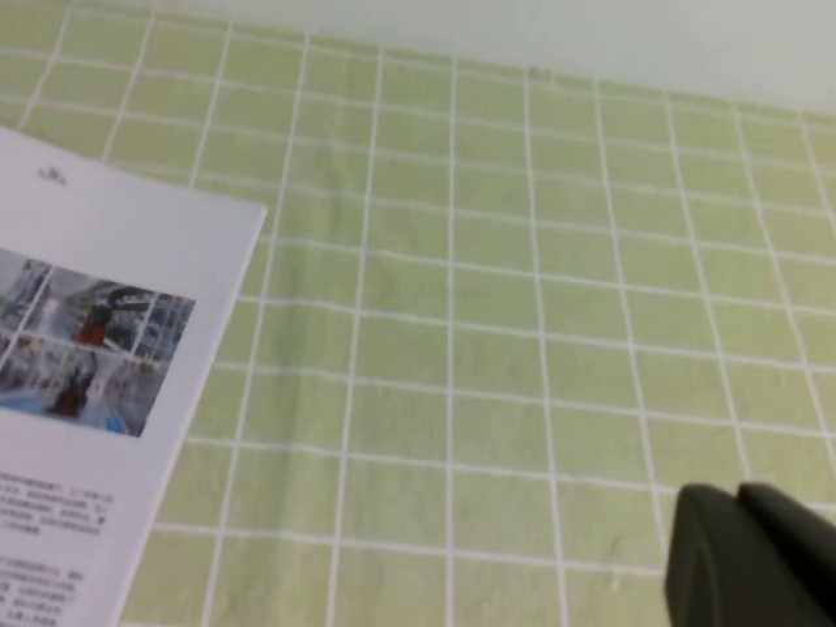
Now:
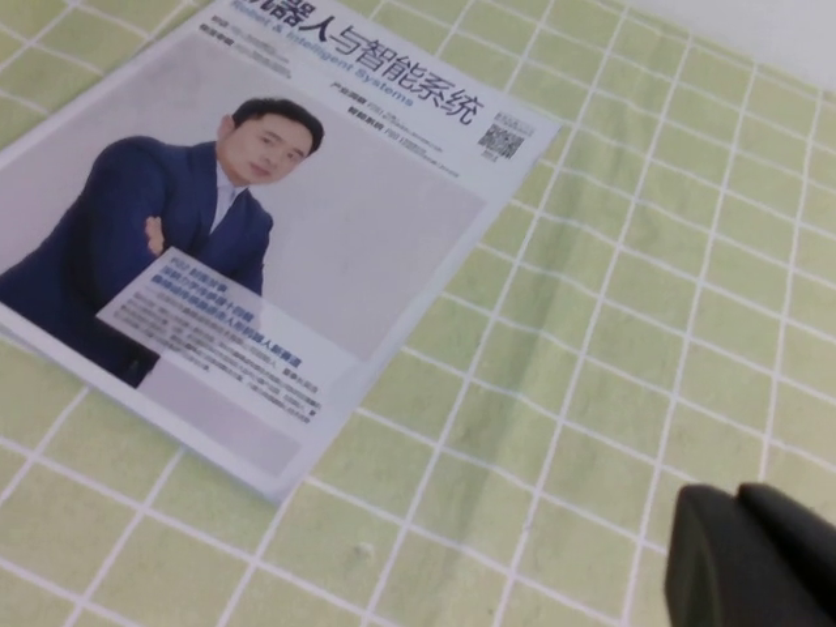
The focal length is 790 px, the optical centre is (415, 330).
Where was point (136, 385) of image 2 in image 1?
out of view
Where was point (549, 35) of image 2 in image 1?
[231, 91]
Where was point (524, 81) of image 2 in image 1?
[214, 152]
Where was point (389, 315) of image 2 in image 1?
[112, 489]
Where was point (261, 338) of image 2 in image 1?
out of view
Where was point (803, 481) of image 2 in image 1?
[599, 509]
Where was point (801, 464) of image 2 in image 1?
[592, 491]
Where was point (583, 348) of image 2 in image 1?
[343, 445]
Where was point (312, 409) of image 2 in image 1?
out of view
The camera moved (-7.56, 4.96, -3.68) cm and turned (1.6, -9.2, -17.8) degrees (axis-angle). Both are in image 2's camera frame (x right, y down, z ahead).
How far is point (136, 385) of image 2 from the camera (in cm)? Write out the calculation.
Match in image 1: out of view, so can't triangulate
Depth by eye: about 33.9 cm
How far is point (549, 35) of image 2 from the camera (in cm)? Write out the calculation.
Match in image 1: (231, 91)
Lens distortion: small
Corrected for the turn = (231, 91) rotated by (-1.6, 9.2, 17.8) degrees = (436, 94)
Shift in x = 436 - 549 = -113 px
Pixels from centre = 436 - 415 = 21 px
Depth = (focal length * move right - pixels from centre * move ahead) / shift = (790 * (-7.56) - 21 * (-3.68)) / (-113) = (-5972.4 - (-77.28)) / (-113) = -5895.12 / (-113) = 52.2 cm
